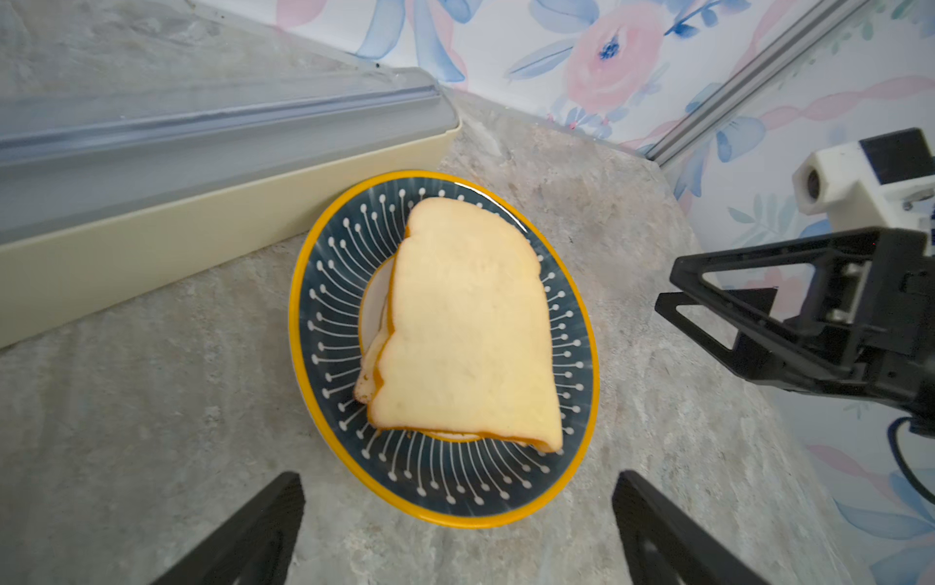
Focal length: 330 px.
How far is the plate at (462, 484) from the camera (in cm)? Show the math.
Real size ~ 19.4 cm
Edge pixels: (359, 183), (525, 516)
Size in the image = sqrt((525 - 359)**2 + (516 - 183)**2) = 372 px
Depth = focal length * real size / size in the image = 330 * 19.4 / 372 = 17.2 cm
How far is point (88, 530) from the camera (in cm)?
12.2
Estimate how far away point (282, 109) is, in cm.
15.9
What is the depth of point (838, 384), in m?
0.17
